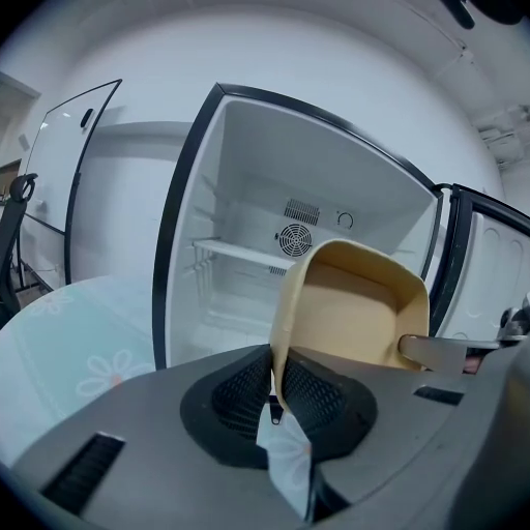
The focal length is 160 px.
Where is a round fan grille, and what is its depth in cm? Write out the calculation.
Location: (295, 236)
Opposite edges: (278, 240), (311, 240)
Apparent size = 311 - 278 = 33 px
Actual size: about 8.2 cm
Depth = focal length * actual size / apparent size = 160 * 8.2 / 33 = 39.8 cm
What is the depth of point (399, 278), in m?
0.142
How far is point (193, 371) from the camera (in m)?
0.062
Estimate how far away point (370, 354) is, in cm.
14.1
